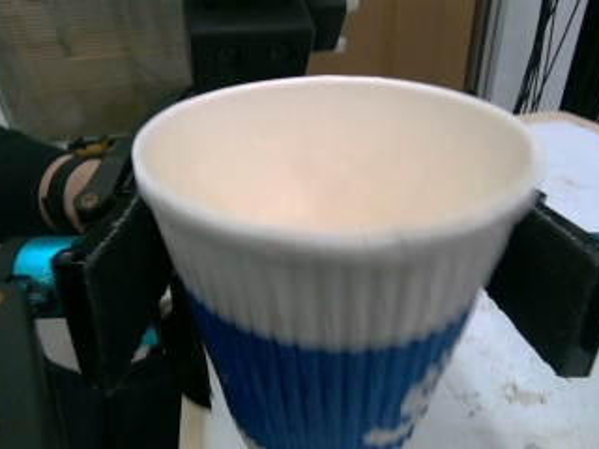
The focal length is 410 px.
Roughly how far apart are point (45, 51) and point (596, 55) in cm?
175.8

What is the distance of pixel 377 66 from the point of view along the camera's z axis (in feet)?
5.858

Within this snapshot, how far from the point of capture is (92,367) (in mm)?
72

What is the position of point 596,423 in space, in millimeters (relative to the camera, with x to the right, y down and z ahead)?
(152, 102, 212)

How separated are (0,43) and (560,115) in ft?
5.336

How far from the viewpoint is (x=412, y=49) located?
1767 mm

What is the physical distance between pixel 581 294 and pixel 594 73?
1518mm

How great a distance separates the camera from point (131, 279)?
0.260 ft

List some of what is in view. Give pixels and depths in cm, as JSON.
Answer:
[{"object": "cup", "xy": [332, 309], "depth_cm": 5.8}]

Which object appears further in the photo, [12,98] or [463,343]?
[12,98]

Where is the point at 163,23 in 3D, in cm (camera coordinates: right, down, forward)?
(-46.1, -68.3, 136.0)

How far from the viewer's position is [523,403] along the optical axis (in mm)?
223

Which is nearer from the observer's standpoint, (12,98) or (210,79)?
(210,79)

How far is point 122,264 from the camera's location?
0.248 feet

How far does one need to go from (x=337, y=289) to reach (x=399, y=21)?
191.0 cm

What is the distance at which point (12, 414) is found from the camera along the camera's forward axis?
4.5 centimetres

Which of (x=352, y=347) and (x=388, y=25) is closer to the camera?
(x=352, y=347)

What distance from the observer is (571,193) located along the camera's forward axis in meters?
0.413
